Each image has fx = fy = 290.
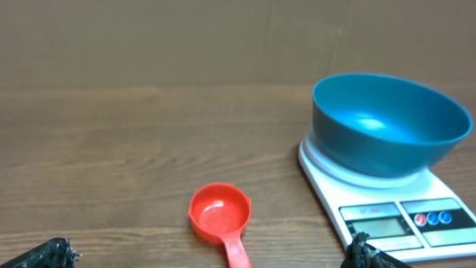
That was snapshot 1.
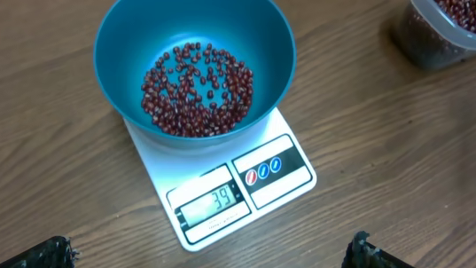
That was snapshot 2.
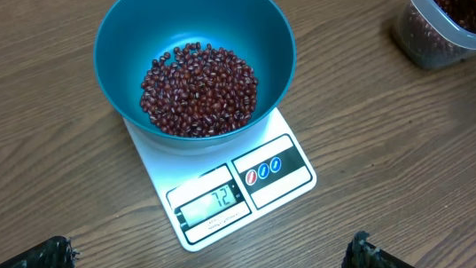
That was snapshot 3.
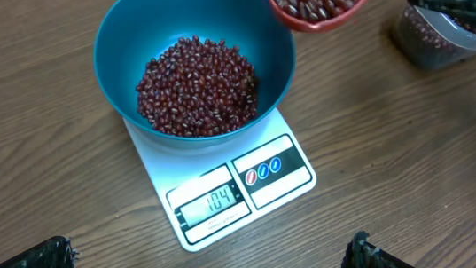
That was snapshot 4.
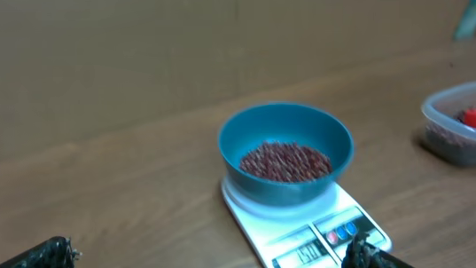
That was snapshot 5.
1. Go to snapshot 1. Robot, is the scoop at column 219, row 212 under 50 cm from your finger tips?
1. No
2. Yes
2. Yes
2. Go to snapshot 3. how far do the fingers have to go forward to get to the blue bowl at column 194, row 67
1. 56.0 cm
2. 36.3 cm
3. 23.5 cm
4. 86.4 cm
3. 23.5 cm
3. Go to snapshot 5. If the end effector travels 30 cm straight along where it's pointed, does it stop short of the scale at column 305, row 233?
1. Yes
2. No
2. No
